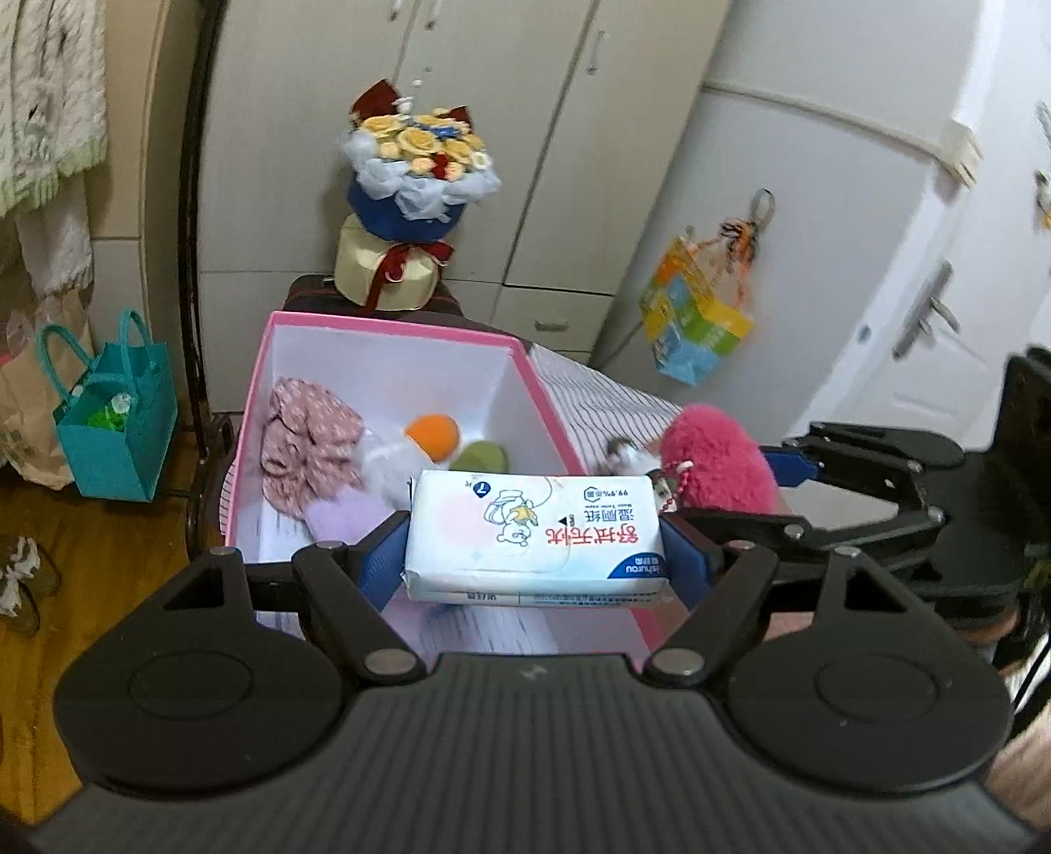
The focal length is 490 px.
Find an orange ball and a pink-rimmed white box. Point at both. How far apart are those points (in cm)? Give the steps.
Orange ball: pixel (435, 434), depth ≈ 39.6 cm
Pink-rimmed white box: pixel (395, 372), depth ≈ 38.9 cm
Gap in the image plane ≈ 6.0 cm
Depth gap = 39.6 − 38.9 = 0.7 cm
Distance = √(gap in the image plane² + depth gap²) = √(6.0² + 0.7²) = 6.0 cm
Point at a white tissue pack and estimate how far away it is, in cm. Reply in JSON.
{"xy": [487, 538], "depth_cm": 13.7}
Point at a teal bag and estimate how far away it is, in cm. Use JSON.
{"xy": [111, 464], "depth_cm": 63.0}
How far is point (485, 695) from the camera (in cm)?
5.4
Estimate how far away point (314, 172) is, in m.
0.796
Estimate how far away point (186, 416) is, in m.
1.010
